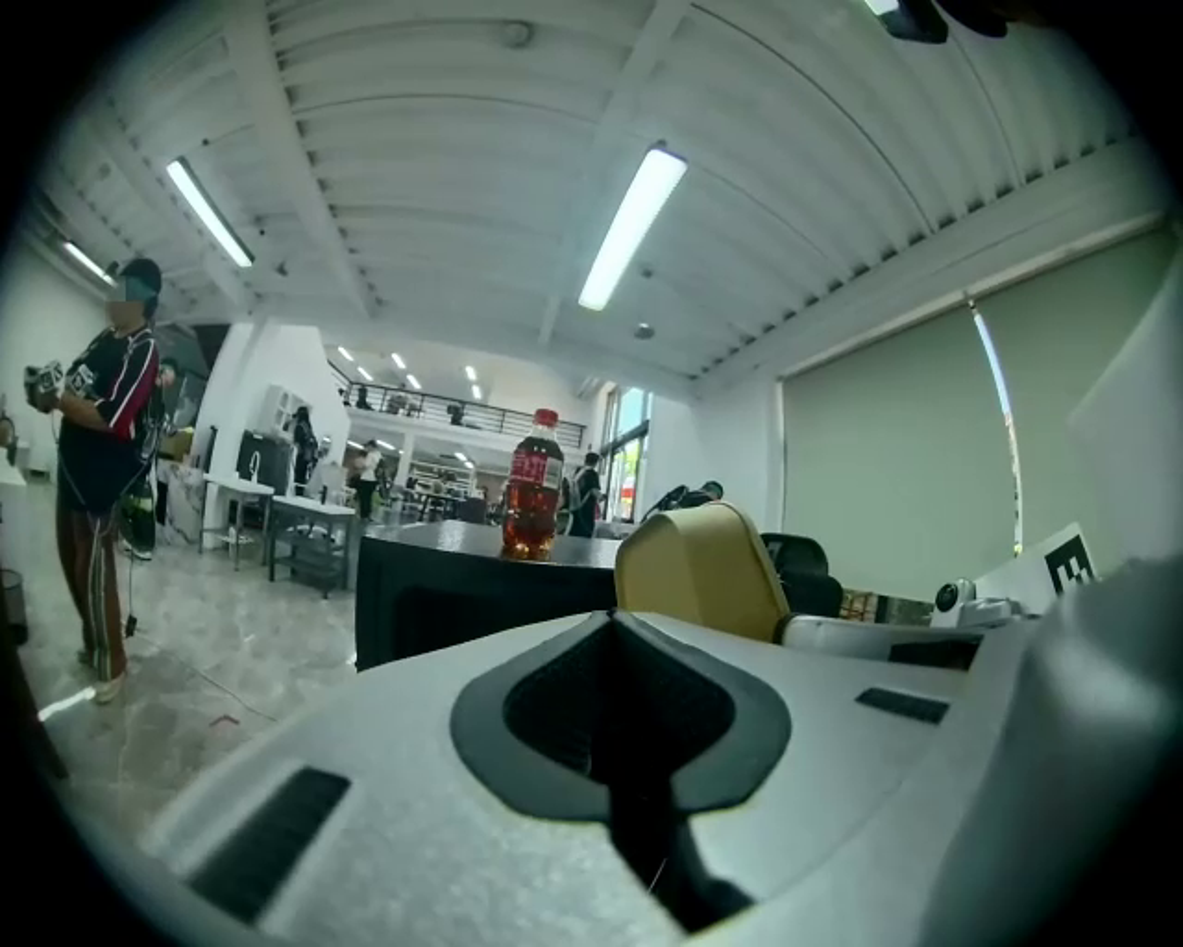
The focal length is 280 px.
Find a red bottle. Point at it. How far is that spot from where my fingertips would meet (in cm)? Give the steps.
Where the fingertips would meet: at (617, 601), depth ≈ 11.0 cm
Red bottle: at (536, 472), depth ≈ 29.0 cm
Forward = object depth - fingertip depth = 29.0 - 11.0 = 18.0 cm
Right of the fingertips ≈ -7.3 cm
Down from the fingertips ≈ -5.4 cm
Distance = sqrt(forward^2 + right^2 + down^2) = sqrt(18.0^2 + (-7.3)^2 + (-5.4)^2) = 20.2 cm
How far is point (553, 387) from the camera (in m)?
4.55
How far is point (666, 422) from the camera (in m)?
3.78
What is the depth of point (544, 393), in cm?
452.0
